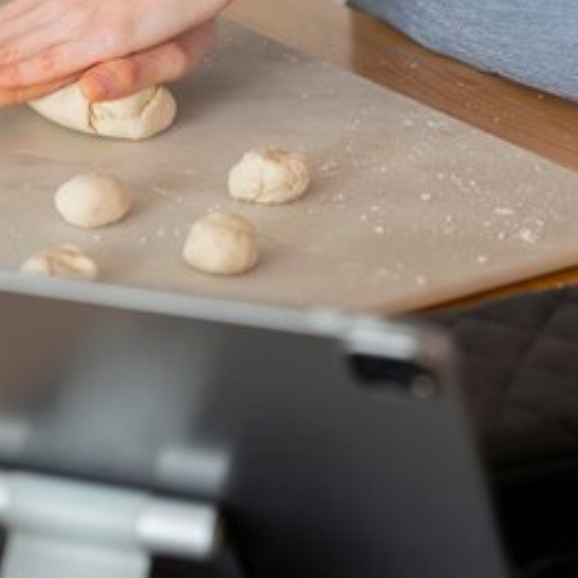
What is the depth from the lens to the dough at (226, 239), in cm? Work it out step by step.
Edges: (182, 248), (260, 247)
Actual size across the view ≈ 3.8 cm
Apparent size = sqrt((260 - 182)^2 + (248 - 247)^2) = 78 px
Focal length ≈ 2380 px
Distance = focal length * actual size / apparent size = 2380 * 3.8 / 78 = 115.9 cm
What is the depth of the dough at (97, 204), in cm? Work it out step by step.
Edges: (53, 201), (131, 201)
Actual size across the view ≈ 3.9 cm
Apparent size = 131 - 53 = 78 px
Distance = focal length * actual size / apparent size = 2380 * 3.9 / 78 = 119.0 cm
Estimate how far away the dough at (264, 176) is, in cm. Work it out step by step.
Edges: (227, 176), (312, 176)
Actual size across the view ≈ 4.4 cm
Apparent size = 312 - 227 = 85 px
Distance = focal length * actual size / apparent size = 2380 * 4.4 / 85 = 123.2 cm
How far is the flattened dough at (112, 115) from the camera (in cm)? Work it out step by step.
Edges: (29, 106), (176, 109)
Actual size across the view ≈ 8.3 cm
Apparent size = sqrt((176 - 29)^2 + (109 - 106)^2) = 147 px
Distance = focal length * actual size / apparent size = 2380 * 8.3 / 147 = 134.4 cm
